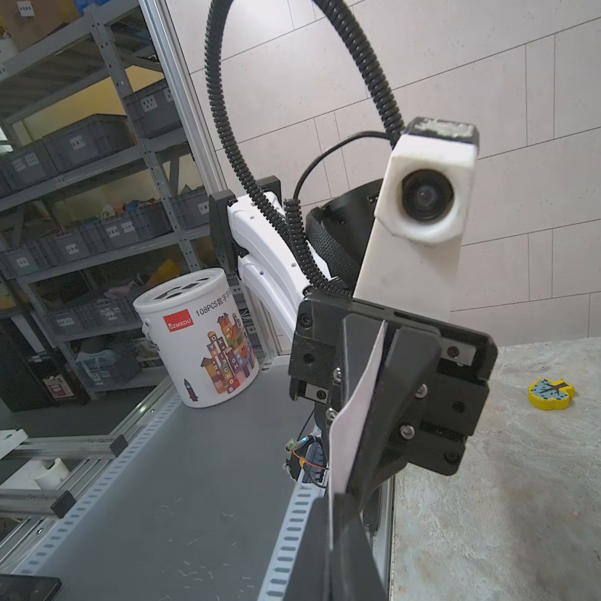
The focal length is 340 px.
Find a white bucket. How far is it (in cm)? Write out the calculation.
Position in the image: (188, 311)
Opposite edges: (174, 278), (221, 402)
Size in the image = √((221 - 174)² + (402 - 278)²) = 133 px
Actual size ≈ 26.4 cm
Distance = focal length × actual size / size in the image = 340 × 26.4 / 133 = 67.5 cm
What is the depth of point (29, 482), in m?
0.65
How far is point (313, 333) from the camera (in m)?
0.18
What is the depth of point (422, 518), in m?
0.38
